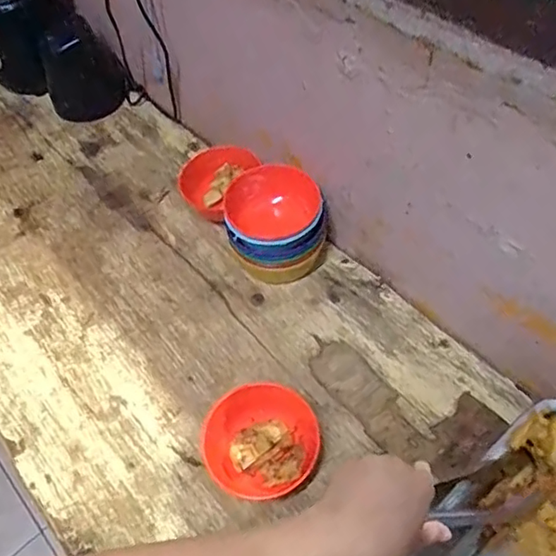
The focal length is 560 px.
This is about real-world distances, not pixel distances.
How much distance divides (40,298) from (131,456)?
0.250m

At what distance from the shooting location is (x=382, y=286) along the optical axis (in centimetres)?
67.8

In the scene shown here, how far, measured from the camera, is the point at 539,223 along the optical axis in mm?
436

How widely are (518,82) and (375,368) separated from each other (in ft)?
1.128

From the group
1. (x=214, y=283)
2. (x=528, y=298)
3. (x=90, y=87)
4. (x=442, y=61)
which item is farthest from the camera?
(x=90, y=87)

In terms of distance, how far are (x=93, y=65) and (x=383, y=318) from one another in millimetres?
615

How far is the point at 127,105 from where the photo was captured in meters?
0.918

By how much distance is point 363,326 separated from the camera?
25.68 inches

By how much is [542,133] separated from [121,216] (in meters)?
0.571

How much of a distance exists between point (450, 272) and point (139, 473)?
0.379m

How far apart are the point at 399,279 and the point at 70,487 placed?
1.383 ft

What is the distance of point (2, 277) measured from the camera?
28.94 inches

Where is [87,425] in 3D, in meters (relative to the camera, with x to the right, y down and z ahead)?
(-0.206, 0.160, 0.607)

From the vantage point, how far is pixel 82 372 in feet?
2.120

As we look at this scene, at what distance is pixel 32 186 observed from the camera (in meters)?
0.820

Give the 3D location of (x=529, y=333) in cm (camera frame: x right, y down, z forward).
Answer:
(23.8, 5.2, 53.0)

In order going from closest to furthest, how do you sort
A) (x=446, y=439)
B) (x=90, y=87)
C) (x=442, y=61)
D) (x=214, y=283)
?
(x=442, y=61) → (x=446, y=439) → (x=214, y=283) → (x=90, y=87)

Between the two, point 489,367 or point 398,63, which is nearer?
point 398,63

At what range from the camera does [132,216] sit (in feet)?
2.598

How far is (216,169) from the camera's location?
760mm

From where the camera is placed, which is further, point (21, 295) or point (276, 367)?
point (21, 295)

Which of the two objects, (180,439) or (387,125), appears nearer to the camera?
(387,125)

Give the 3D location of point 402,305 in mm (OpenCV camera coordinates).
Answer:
(147, 33, 662)
